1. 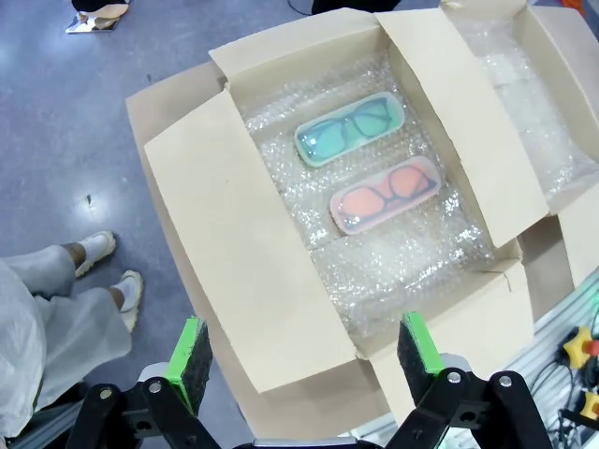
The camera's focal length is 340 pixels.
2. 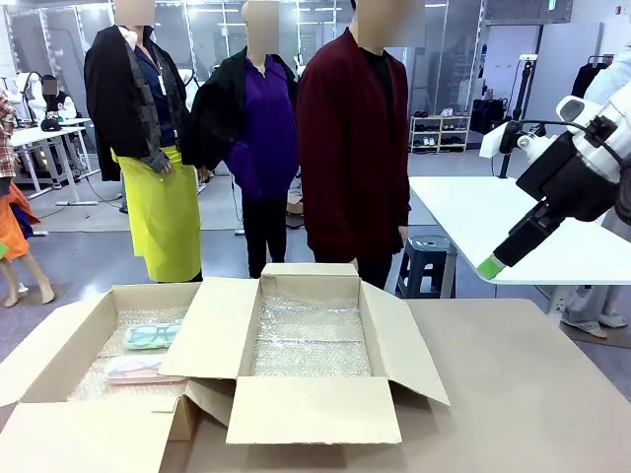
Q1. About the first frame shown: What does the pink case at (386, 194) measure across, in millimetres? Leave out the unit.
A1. 64

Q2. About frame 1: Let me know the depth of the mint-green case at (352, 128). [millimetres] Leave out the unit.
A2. 457

